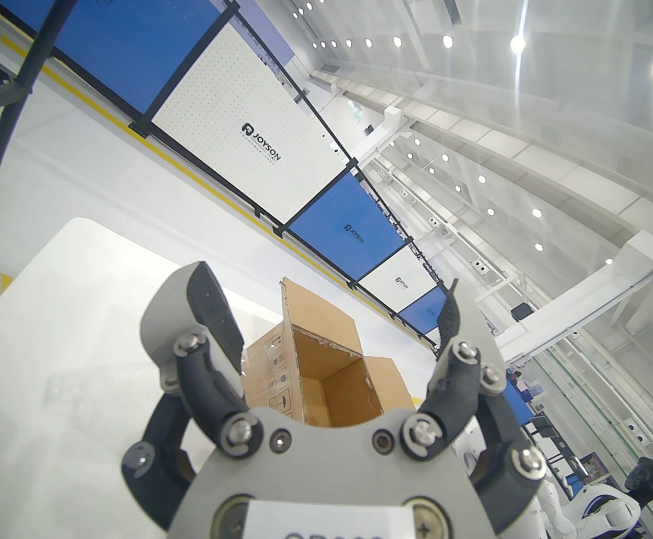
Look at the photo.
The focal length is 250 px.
(1) am i right that pixel [322, 260] is further from camera than pixel [84, 199]
Reply YES or NO.
Solution: YES
(2) What's the 3D distance pixel [322, 260] to pixel [554, 60]?
Solution: I get 17.1 feet.
(3) does pixel [379, 89] exceed 10 feet in distance from the camera
Reply YES or NO.
Solution: YES
(4) Say whether pixel [554, 60] sits closer to the lens than pixel [581, 256] does. Reply YES or NO.
Solution: YES
(5) What depth does the camera see pixel [538, 42] at?
Solution: Approximately 11.9 feet.
(6) Guess how far pixel [131, 93] is from the lens.
Solution: Estimated at 5.6 feet.
